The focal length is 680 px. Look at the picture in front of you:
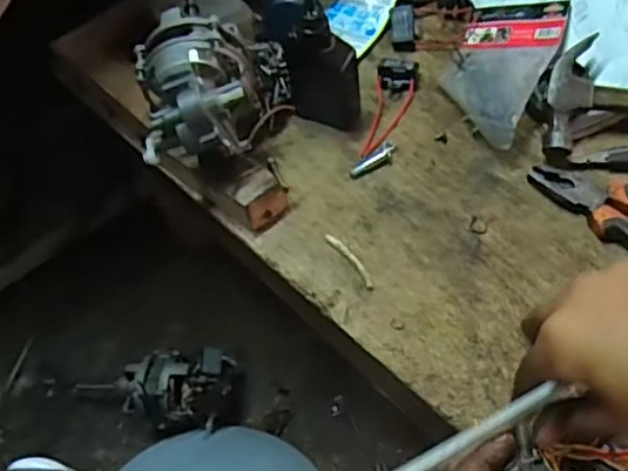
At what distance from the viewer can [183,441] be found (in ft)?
2.594

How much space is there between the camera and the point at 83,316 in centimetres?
94.8

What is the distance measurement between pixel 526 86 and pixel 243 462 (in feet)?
1.659

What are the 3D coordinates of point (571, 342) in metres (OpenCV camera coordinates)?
(0.108, 0.045, 0.275)

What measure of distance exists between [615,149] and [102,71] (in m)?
0.471

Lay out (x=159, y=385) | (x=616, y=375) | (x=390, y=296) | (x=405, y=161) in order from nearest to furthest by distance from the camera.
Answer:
1. (x=616, y=375)
2. (x=390, y=296)
3. (x=405, y=161)
4. (x=159, y=385)

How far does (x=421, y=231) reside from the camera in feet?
1.829

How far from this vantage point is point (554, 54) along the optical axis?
599 millimetres

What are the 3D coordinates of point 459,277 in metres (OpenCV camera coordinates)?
(0.116, 0.034, 0.530)

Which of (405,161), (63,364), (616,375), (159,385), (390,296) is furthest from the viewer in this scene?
(63,364)

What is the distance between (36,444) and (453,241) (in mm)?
596

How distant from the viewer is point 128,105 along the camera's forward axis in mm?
627

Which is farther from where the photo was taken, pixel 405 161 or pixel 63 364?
pixel 63 364

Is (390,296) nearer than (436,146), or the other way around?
(390,296)

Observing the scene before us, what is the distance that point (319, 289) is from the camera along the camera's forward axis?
0.539 m

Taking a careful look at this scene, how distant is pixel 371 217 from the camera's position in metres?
0.573

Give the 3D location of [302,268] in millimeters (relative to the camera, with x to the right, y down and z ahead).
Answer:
(-9, 27, 552)

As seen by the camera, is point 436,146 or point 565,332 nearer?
point 565,332

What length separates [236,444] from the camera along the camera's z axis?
788 mm

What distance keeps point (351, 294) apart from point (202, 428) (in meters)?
0.364

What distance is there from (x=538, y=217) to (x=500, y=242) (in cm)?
4.1

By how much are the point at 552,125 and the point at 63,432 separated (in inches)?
26.48

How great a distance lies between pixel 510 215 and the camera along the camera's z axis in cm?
55.9
